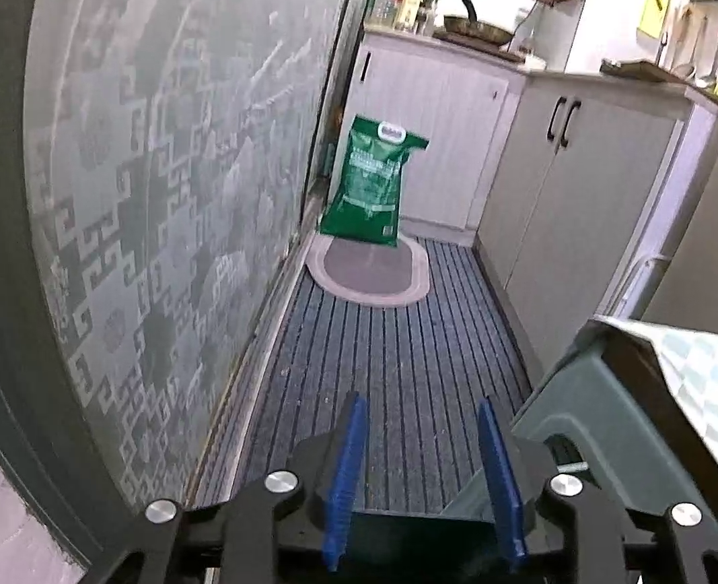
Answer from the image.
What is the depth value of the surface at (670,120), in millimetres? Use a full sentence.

The z-distance from the camera to the surface at (670,120) is 502 mm.

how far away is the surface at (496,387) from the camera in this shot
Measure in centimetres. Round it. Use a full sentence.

The range from the camera to the surface at (496,387) is 89 cm.

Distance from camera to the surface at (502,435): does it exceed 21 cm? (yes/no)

no

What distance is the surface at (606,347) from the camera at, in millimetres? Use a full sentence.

Along the camera's viewing axis, the surface at (606,347) is 283 mm out.

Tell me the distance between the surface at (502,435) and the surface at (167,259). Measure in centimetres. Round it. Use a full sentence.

The distance separating the surface at (502,435) and the surface at (167,259) is roughly 29 cm.

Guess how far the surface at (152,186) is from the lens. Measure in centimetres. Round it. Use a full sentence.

The camera sees the surface at (152,186) at a depth of 25 cm.

